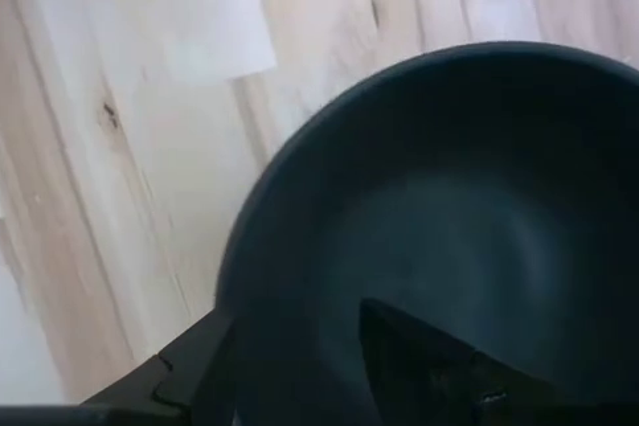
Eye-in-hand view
Q: What is the Euclidean distance from the gripper fingertips to the black bowl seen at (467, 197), in cm? No need to be exact.
A: around 9 centimeters
